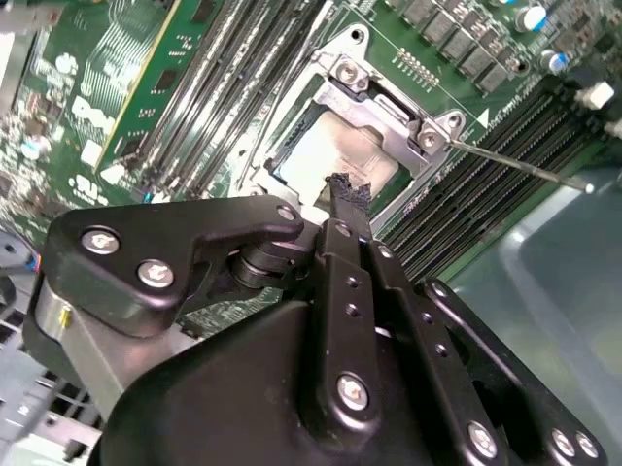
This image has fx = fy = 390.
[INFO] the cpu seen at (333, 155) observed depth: 17.2 cm
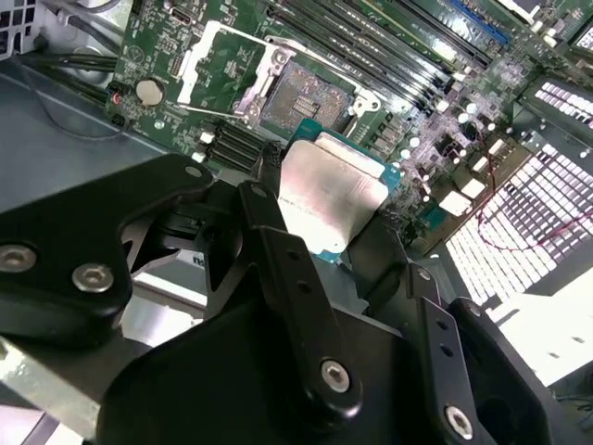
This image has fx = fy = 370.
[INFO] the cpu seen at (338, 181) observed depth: 14.2 cm
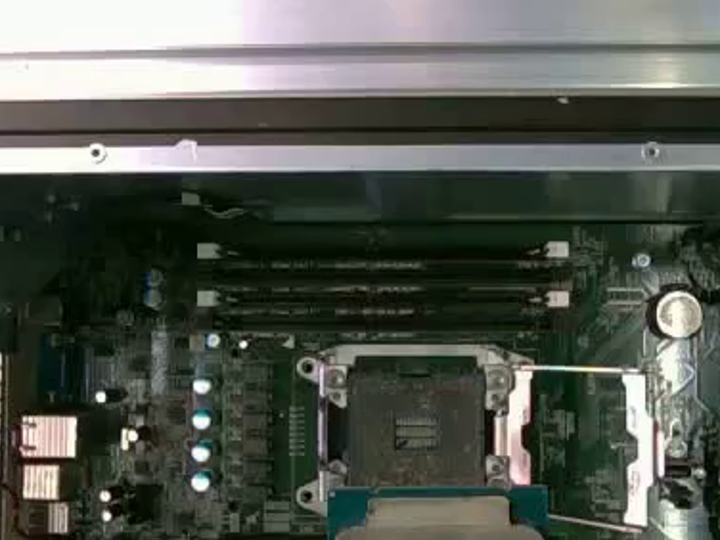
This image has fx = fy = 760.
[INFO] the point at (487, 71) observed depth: 35.8 cm
